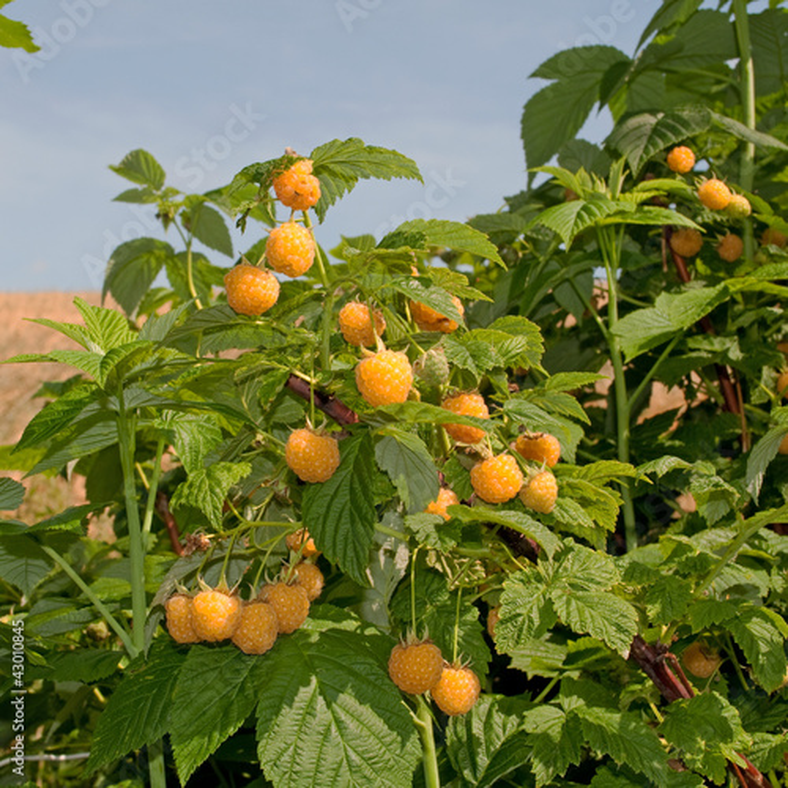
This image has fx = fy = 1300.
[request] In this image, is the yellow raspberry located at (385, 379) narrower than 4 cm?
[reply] yes
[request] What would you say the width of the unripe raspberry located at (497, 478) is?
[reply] 1.9 cm
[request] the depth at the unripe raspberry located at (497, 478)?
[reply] 48.8 cm
